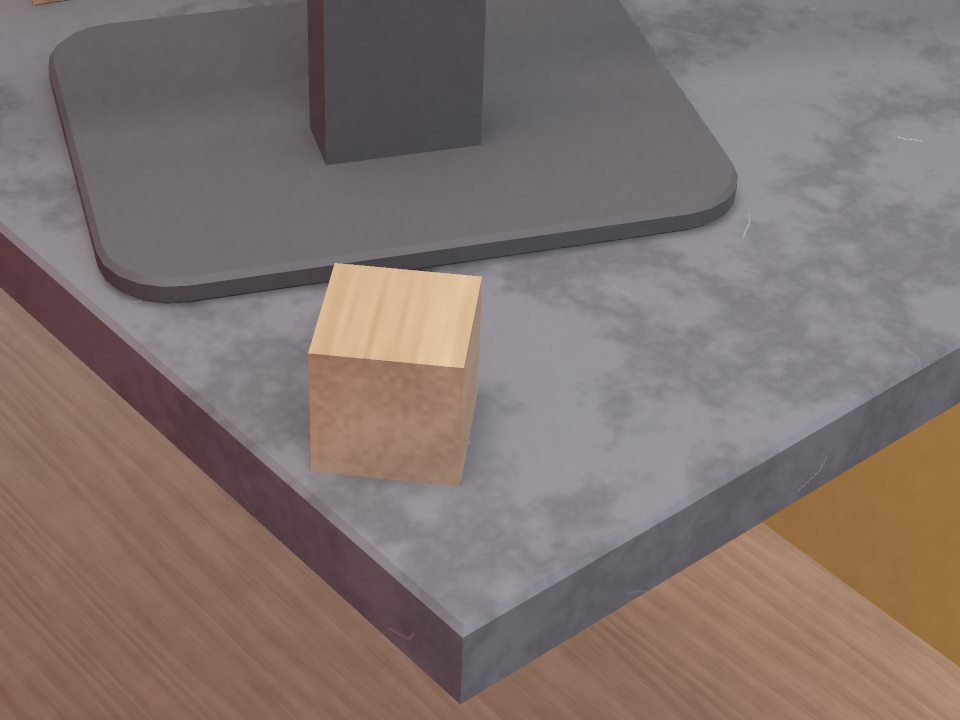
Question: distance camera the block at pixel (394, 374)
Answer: 60.0 cm

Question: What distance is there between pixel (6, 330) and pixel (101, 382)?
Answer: 12.3 cm

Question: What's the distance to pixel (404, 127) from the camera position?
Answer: 73.5 cm

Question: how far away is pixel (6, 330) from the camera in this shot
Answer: 201.1 cm

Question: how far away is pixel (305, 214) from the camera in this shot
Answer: 71.2 cm

